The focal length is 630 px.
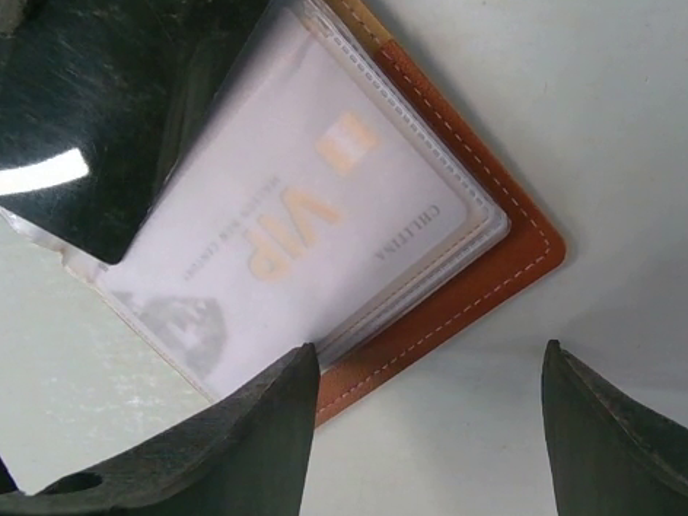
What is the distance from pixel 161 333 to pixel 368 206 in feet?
0.22

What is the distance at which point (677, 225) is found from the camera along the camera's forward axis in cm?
12.2

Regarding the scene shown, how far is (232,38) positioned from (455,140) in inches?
1.83

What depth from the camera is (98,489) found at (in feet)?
0.24

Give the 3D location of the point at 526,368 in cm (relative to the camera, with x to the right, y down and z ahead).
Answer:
(4.5, 2.7, 14.7)

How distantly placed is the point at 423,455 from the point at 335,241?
2.76 inches

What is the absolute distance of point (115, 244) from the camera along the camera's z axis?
0.512 ft

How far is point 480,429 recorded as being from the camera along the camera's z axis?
160 millimetres

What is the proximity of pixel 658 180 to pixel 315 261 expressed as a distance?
0.243 ft

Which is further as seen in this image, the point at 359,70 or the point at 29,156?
the point at 29,156

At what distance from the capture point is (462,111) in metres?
0.13

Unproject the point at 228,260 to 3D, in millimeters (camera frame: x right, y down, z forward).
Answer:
(-26, 1, 148)

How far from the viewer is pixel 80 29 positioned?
12.5cm

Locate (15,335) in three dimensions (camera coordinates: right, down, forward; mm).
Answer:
(-96, 23, 200)

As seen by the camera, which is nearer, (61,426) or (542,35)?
(542,35)

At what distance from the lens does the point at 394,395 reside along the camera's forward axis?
6.46 inches

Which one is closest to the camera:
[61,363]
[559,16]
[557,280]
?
[559,16]

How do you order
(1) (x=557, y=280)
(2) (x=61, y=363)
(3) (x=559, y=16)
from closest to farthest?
1. (3) (x=559, y=16)
2. (1) (x=557, y=280)
3. (2) (x=61, y=363)

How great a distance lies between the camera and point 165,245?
0.15 m

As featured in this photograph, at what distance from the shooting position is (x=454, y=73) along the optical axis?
0.411ft

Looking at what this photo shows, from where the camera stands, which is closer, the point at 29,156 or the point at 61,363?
the point at 29,156

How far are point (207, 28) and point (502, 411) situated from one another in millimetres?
109
